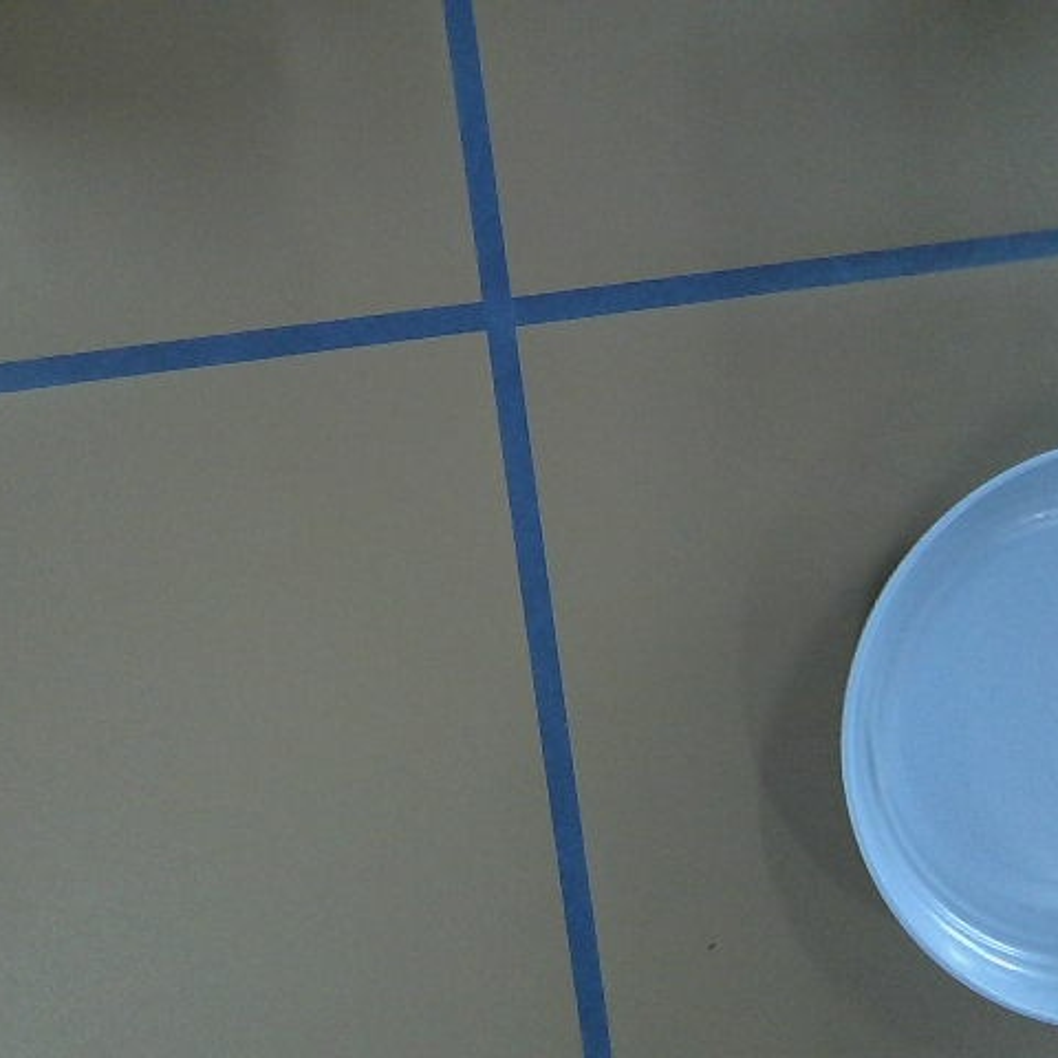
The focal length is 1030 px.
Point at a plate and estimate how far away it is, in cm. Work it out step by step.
Position in the image: (1050, 750)
Edges: (1010, 470), (1010, 1010)
Size in the image = 1010 - 470 = 540 px
True size ~ 18.2 cm
Depth = focal length * true size / size in the image = 1030 * 18.2 / 540 = 34.7 cm
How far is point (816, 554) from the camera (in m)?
0.36
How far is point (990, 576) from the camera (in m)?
0.35
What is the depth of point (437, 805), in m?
0.35
